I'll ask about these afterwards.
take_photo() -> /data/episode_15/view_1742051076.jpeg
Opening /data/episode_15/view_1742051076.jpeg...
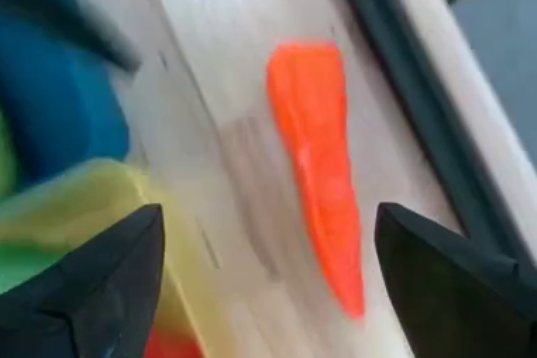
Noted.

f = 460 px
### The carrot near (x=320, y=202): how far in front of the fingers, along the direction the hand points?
Roughly 10.8 centimeters

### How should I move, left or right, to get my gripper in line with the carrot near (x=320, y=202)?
Right

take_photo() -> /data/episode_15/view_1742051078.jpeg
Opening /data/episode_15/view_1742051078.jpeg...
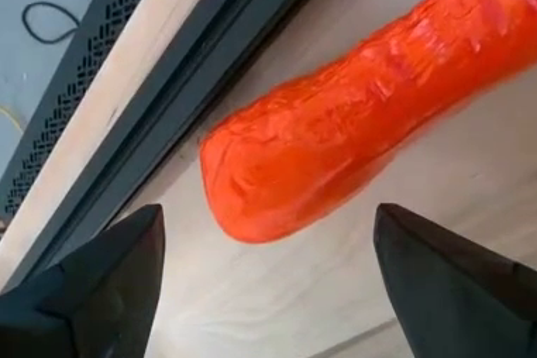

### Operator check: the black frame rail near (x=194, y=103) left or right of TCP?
Left

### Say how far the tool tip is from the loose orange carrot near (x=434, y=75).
Roughly 5.0 centimeters

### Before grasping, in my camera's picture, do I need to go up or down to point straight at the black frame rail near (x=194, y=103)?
Up

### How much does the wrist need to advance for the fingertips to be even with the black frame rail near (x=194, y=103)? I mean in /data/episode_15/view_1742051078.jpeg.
Roughly 4.8 centimeters

